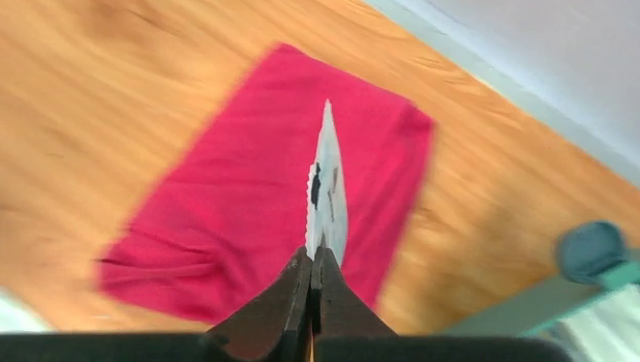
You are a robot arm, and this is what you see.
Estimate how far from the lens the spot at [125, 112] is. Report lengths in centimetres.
Roughly 36.2 cm.
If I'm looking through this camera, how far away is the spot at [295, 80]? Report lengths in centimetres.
Looks like 37.6 cm.
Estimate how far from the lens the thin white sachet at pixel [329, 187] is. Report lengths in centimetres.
Approximately 14.9 cm.
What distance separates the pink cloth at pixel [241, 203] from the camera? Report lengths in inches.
Depth: 13.2 in.
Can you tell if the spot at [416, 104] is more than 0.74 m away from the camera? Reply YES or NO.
NO
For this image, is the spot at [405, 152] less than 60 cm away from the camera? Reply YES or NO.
YES
